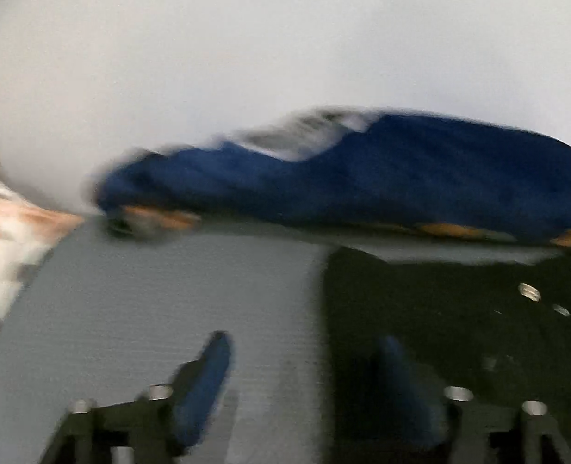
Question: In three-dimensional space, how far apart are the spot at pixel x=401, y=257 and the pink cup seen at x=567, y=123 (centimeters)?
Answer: No pink cup in view, so I can't say.

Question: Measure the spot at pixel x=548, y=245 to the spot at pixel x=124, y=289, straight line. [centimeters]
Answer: ~44.1 centimeters

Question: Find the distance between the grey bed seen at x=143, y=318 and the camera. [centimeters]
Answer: It's roughly 21.2 centimeters from the lens.

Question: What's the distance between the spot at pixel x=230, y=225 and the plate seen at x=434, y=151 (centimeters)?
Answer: I don't see a plate.

